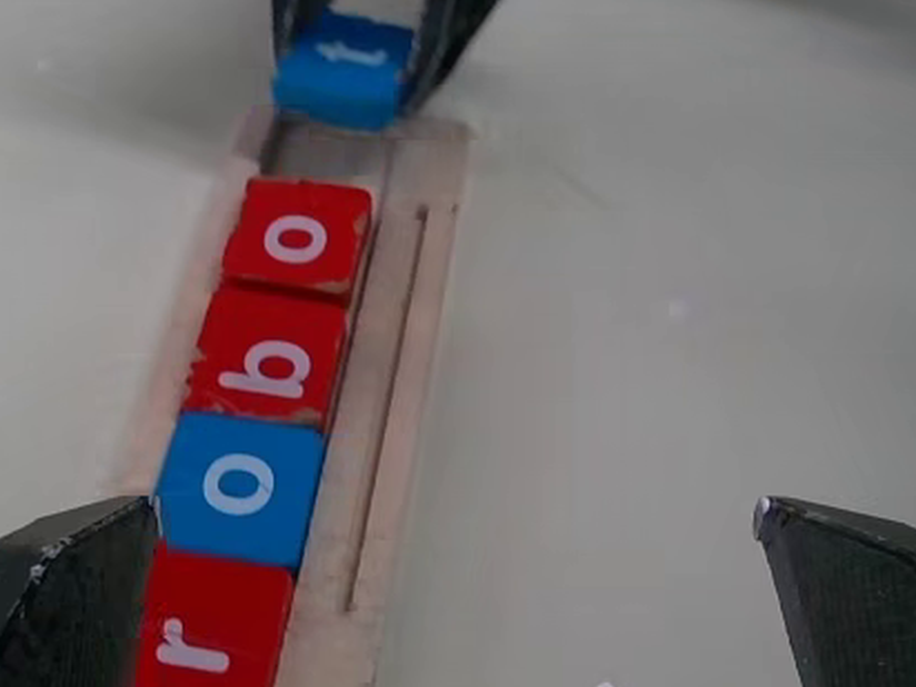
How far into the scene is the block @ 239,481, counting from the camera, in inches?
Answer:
7.0 in, roughly.
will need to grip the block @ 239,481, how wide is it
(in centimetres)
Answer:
It measures about 3.1 cm.
